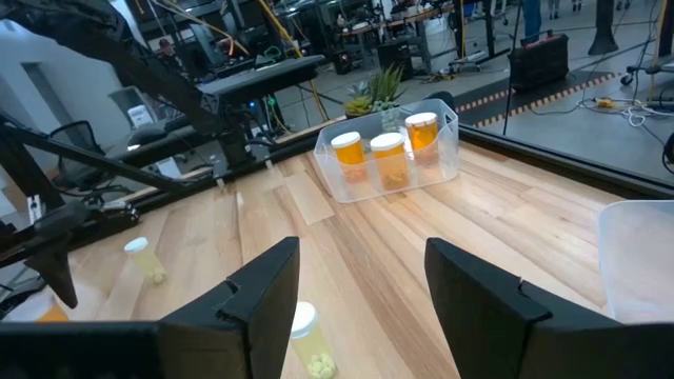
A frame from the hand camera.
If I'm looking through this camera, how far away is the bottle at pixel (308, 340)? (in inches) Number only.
9
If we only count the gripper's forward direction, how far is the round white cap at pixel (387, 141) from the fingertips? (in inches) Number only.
14
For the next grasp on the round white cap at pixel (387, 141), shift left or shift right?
right
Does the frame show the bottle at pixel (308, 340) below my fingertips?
yes
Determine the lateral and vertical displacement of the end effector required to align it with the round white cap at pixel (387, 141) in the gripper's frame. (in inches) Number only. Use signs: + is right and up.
[2, -2]
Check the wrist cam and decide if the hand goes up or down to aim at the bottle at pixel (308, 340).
down
